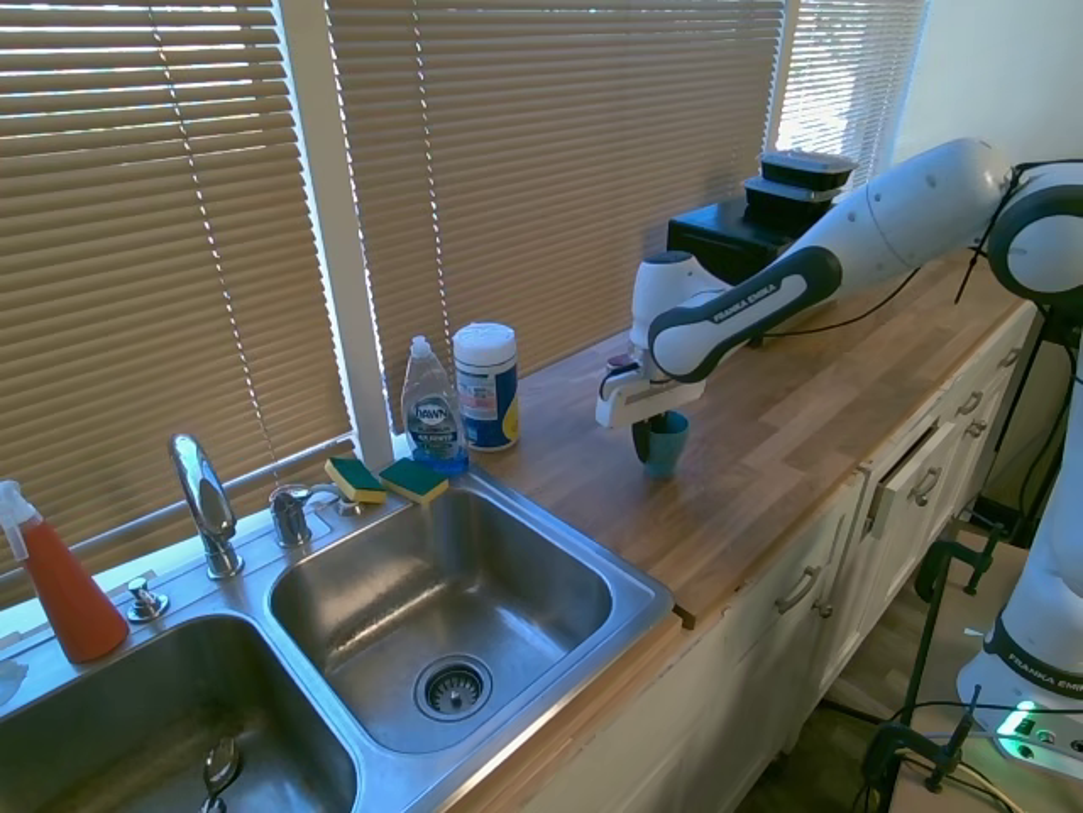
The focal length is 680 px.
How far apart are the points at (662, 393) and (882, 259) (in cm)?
39.1
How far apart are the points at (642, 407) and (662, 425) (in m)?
0.078
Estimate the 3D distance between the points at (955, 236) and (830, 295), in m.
0.129
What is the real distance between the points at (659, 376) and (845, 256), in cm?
32.8
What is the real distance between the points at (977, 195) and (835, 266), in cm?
14.0
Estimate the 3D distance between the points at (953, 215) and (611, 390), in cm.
47.3
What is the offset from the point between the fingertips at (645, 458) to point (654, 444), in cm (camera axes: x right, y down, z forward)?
1.1, -2.4, -2.0
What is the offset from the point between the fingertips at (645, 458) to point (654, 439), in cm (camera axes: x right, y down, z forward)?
1.0, -3.2, -2.4
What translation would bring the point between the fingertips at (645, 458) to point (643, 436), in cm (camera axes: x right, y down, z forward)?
-1.0, -3.8, -4.6
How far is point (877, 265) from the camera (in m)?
0.731
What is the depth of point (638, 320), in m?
0.972
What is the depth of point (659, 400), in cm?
104.8
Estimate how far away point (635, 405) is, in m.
1.024
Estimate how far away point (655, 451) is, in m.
1.112
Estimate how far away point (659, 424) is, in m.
1.086
